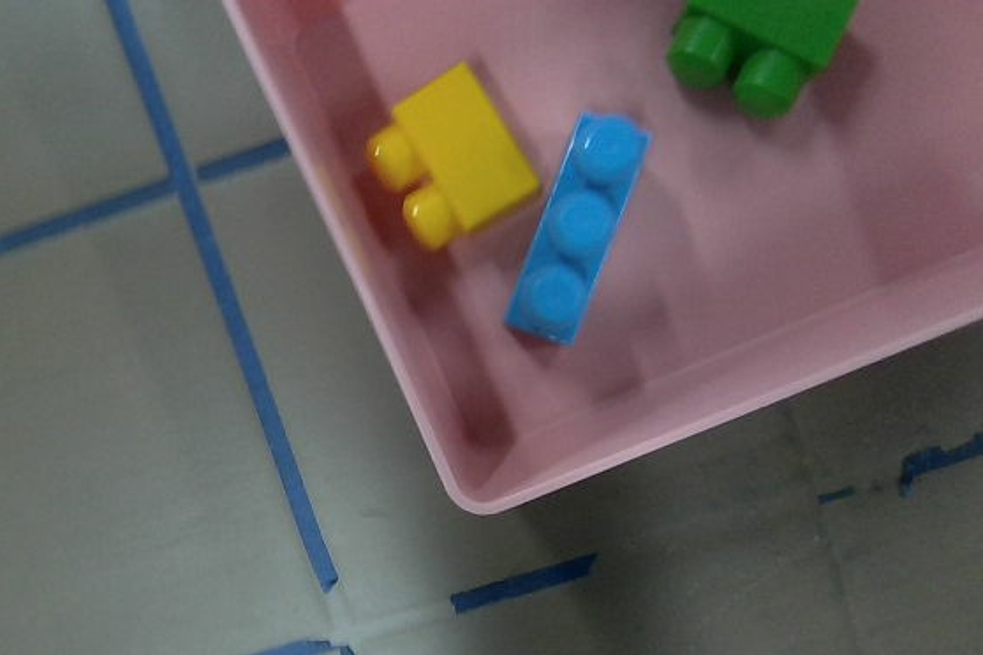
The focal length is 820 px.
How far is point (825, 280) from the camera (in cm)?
37.4
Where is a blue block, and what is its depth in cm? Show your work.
Position in the image: (601, 168)
Opposite edges: (543, 213), (612, 239)
Apparent span = √((612 − 543)² + (239 − 213)²) = 74 px
True span ≈ 2.9 cm
Distance from the camera = focal length × true span ÷ apparent span = 820 × 2.9 ÷ 74 = 32.1 cm
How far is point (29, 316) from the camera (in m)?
0.399
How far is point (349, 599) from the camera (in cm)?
40.4
